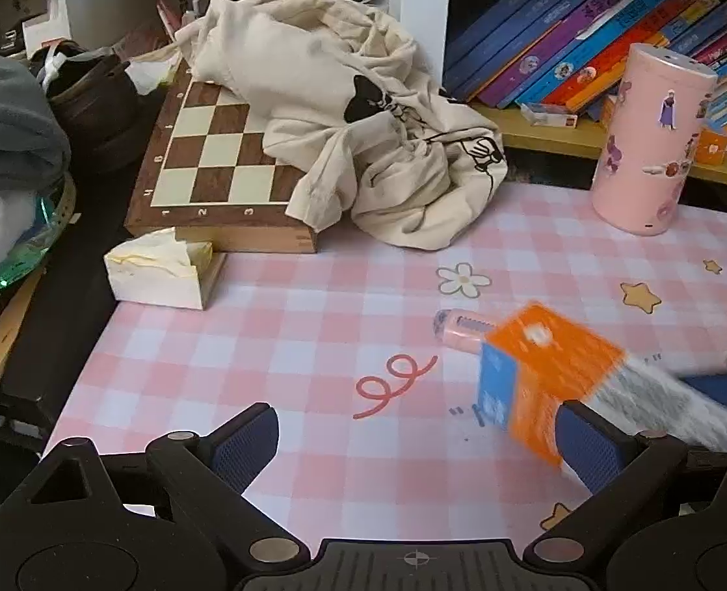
Prompt: Range to the cream cloth bag at x=366, y=116 (centimetres)?
Response: 34.9

Prompt: Tell me how far into the scene the spot at x=421, y=18 sits, measured from the camera. In centimetres, please.
Response: 36.4

Prompt: Depth to the spot at x=405, y=469, please. In centimetres, please.
Response: 24.4

Prompt: Determine the distance from the tissue pack at x=164, y=268 to the chessboard at x=203, y=161. In centimetres, please.
Response: 9.3

